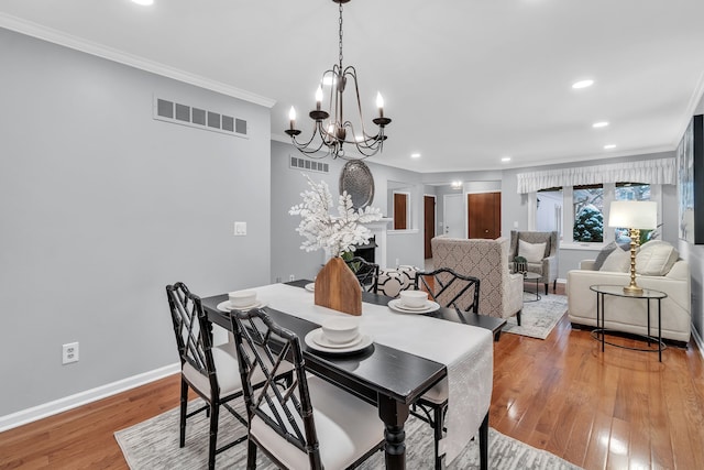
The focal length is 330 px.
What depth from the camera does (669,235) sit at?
522cm

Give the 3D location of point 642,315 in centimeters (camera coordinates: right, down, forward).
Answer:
(287, 79, 326)

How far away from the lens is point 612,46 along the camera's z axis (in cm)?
226

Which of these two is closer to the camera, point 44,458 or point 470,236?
point 44,458

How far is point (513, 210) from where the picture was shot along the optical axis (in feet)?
22.4

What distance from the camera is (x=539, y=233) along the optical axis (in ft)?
19.3

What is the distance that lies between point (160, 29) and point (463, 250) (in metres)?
3.18

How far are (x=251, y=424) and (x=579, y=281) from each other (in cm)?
369

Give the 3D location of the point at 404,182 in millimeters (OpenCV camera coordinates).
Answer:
(1120, -1132, 7066)

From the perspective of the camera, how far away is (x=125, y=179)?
94.1 inches

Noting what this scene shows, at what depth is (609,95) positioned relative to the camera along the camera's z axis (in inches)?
122

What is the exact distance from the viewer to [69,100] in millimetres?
2172

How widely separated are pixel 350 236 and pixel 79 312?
1967 millimetres

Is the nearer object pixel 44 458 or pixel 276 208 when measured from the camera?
pixel 44 458

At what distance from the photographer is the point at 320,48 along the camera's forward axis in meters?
2.30

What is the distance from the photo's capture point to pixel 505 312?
3412mm

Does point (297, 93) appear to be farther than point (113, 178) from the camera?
Yes

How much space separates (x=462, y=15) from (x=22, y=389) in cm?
348

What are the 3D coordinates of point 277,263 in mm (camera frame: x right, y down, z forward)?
(-997, 384, 4426)

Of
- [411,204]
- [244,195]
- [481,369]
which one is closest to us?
[481,369]

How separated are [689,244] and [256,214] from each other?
4729 millimetres

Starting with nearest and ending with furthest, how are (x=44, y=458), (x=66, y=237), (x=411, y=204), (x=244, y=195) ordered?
(x=44, y=458) < (x=66, y=237) < (x=244, y=195) < (x=411, y=204)

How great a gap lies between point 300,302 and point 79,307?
1.54 meters
